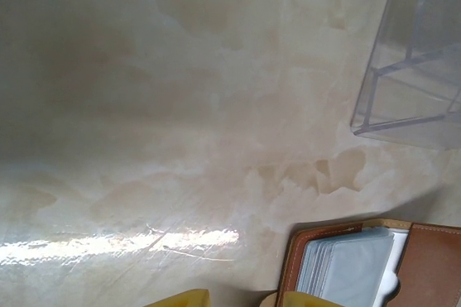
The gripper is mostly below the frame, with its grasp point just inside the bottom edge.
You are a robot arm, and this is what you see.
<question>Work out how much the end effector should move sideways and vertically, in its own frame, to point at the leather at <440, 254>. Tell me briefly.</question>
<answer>You'd move 0.14 m right and 0.07 m down.</answer>
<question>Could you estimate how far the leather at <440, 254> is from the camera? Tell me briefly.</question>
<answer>0.23 m or so.</answer>
